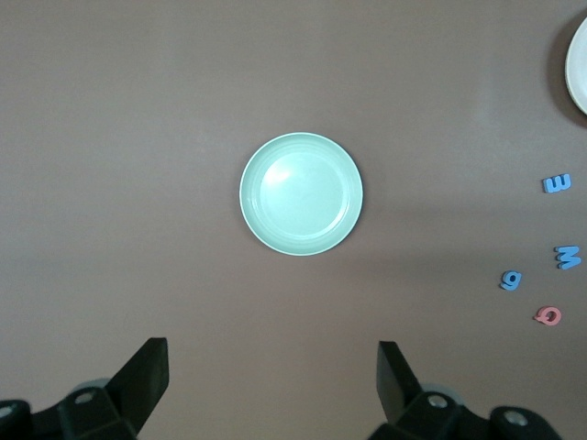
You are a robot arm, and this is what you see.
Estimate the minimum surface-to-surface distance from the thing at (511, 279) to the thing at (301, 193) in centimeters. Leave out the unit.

26.8

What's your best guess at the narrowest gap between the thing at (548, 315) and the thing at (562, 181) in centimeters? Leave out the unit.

19.4

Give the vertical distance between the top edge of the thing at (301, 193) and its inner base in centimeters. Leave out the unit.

1.8

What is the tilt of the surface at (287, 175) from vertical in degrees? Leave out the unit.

89

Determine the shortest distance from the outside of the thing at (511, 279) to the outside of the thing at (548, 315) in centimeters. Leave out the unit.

6.0

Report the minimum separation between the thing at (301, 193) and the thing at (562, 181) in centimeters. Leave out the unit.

29.8

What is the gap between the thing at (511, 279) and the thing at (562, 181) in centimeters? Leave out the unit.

13.8

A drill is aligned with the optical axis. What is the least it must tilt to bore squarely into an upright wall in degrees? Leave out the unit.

83

